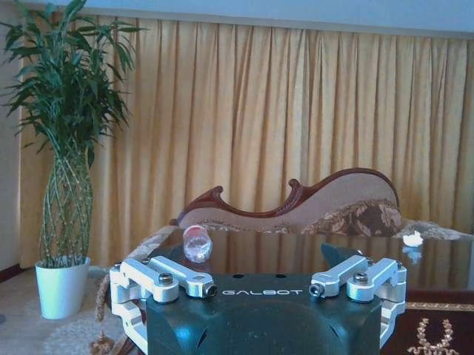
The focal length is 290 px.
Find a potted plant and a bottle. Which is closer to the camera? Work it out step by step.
Potted plant: at (67, 95), depth ≈ 183.9 cm
Bottle: at (196, 240), depth ≈ 66.2 cm
Compare the depths: 66.2 < 183.9
Closer: bottle
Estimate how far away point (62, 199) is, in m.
1.941
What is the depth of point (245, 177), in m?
2.711
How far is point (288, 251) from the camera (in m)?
0.764
